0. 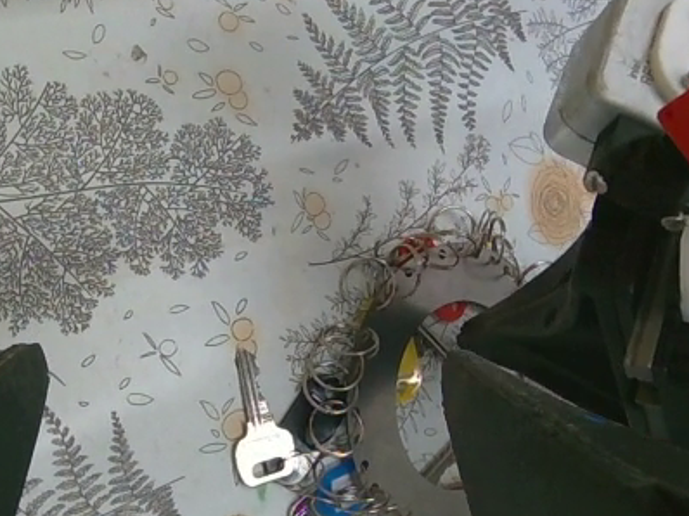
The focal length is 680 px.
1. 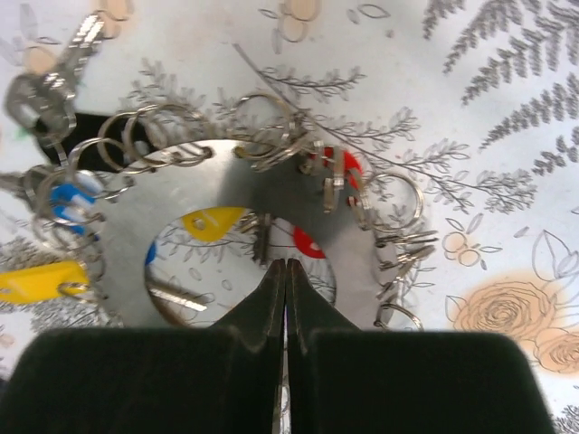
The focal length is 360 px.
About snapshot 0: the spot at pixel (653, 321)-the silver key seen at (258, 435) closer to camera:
the spot at pixel (653, 321)
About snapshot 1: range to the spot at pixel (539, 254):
14.4 centimetres
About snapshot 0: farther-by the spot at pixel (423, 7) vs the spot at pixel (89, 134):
9.7 centimetres
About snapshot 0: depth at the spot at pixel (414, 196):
31.7 centimetres
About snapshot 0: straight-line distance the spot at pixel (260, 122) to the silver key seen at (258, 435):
12.3 centimetres
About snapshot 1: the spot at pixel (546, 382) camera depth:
17.6 centimetres
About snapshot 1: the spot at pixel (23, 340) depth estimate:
20.0 centimetres
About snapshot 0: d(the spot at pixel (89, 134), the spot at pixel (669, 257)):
18.4 centimetres
